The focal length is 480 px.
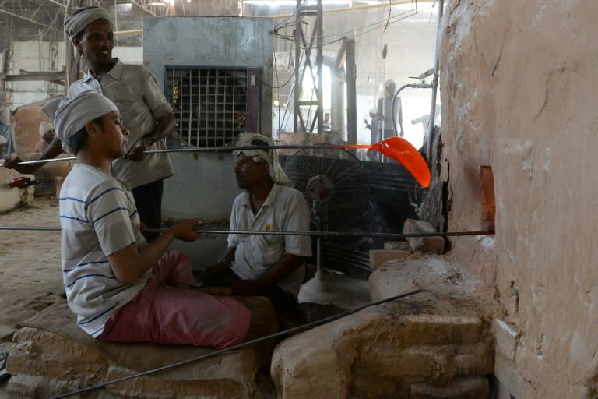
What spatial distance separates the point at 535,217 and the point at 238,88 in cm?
356

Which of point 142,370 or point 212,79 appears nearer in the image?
point 142,370

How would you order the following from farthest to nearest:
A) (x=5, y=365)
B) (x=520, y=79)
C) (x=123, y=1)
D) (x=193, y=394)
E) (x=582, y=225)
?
(x=123, y=1) > (x=5, y=365) > (x=193, y=394) > (x=520, y=79) > (x=582, y=225)

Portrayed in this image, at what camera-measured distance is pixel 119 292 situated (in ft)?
6.89

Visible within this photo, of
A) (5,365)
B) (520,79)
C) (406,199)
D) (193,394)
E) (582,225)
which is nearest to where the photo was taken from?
(582,225)

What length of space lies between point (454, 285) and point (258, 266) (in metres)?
1.49

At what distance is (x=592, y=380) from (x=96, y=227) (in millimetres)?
1800

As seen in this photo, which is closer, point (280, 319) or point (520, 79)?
point (520, 79)

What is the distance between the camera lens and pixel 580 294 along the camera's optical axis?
4.60ft

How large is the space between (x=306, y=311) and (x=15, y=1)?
2088cm

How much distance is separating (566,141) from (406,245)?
203 cm

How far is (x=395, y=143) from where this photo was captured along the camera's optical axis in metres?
2.35

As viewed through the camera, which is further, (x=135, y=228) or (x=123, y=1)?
(x=123, y=1)

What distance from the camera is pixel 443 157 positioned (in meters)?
3.00

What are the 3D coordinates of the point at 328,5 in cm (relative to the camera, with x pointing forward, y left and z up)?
(2277, -141, 911)

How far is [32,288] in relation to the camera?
418cm

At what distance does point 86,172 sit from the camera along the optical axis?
204cm

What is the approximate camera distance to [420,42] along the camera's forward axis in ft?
73.5

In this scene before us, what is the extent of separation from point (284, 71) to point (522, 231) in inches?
661

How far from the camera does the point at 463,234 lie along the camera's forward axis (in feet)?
6.68

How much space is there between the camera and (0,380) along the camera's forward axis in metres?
2.45

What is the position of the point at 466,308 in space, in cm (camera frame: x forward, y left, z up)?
(208, -72, -47)

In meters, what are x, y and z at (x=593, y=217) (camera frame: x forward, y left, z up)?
(1.33, -0.81, -0.05)
